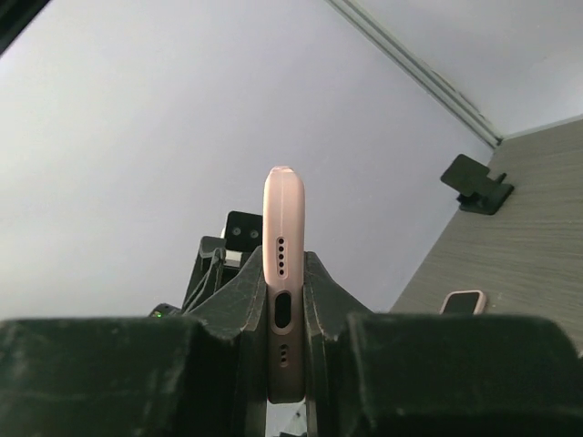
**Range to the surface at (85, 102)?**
27.8 in

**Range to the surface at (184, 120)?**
29.2 in

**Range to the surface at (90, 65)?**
27.9 in

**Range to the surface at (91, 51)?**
27.9 in

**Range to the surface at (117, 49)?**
28.2 in

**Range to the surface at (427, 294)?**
26.9 in

